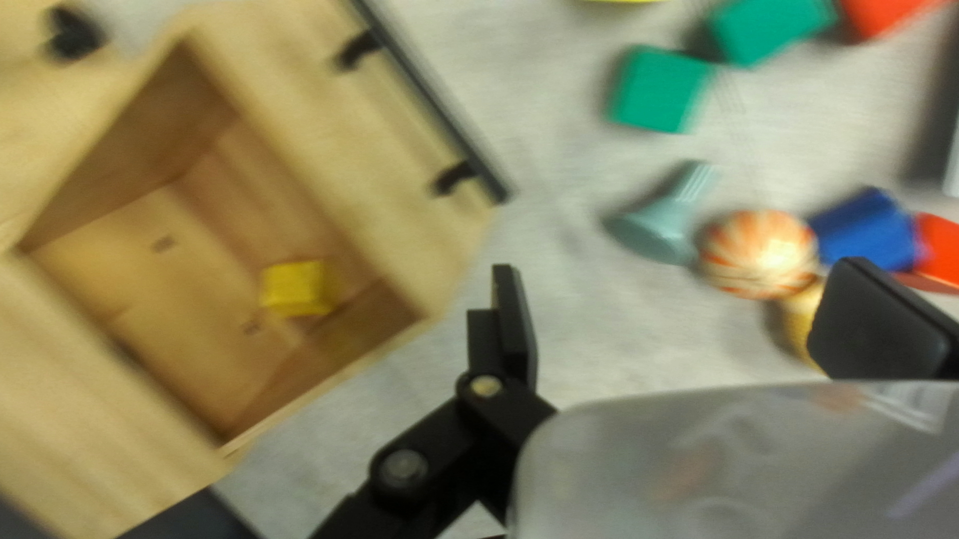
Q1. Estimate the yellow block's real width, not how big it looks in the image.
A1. 53 millimetres

